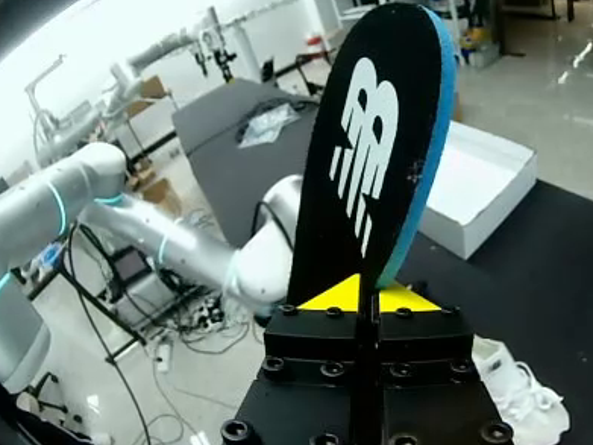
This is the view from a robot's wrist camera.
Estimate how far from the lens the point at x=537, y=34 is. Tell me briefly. Roughly 288 centimeters.
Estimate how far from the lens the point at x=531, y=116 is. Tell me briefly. Roughly 189 centimeters.
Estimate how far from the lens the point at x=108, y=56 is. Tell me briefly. Roughly 352 centimeters.
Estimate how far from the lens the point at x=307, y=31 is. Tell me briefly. Roughly 459 centimeters.
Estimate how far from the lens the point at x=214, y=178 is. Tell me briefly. Roughly 129 centimeters.
